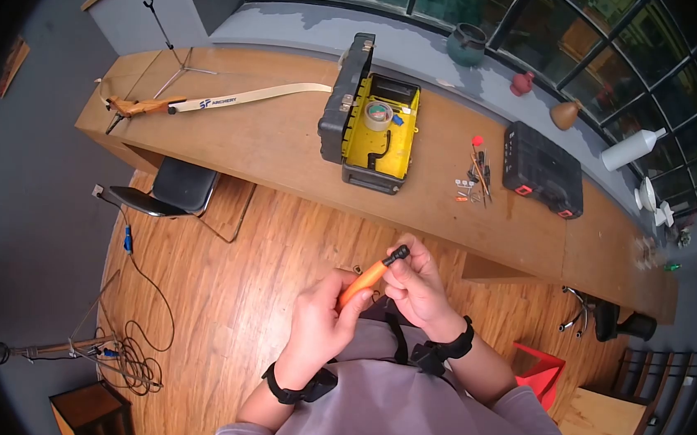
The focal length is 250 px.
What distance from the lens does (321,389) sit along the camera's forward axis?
310 mm

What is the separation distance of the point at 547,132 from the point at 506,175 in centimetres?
33.2

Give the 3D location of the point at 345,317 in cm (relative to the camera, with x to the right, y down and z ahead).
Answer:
(-0.4, 12.2, 29.2)

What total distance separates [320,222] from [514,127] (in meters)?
1.169

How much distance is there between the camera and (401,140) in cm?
80.3

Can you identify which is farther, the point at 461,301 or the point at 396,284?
the point at 461,301

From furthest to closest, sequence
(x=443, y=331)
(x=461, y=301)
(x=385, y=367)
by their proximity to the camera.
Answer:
(x=461, y=301) > (x=385, y=367) > (x=443, y=331)

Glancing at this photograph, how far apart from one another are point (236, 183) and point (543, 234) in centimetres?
167.3

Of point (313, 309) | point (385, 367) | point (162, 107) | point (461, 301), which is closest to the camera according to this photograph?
point (313, 309)

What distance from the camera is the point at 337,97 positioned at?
0.501 metres

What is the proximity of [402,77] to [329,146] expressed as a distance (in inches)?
19.82

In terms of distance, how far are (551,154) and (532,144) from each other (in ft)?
0.390

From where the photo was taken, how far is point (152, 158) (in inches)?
42.47

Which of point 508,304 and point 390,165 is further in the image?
point 508,304

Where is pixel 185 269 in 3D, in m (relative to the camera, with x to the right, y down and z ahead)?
(-1.079, 0.337, 1.402)

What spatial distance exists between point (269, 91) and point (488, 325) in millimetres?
1880

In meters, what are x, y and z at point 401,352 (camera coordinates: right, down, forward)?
(0.090, 0.229, 0.379)

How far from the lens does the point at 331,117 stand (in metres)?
0.494

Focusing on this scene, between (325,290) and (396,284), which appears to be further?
(396,284)

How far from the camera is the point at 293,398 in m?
0.280

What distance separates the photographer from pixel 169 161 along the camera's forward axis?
1.101 metres

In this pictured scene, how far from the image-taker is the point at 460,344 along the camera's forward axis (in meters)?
0.314

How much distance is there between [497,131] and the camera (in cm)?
82.8
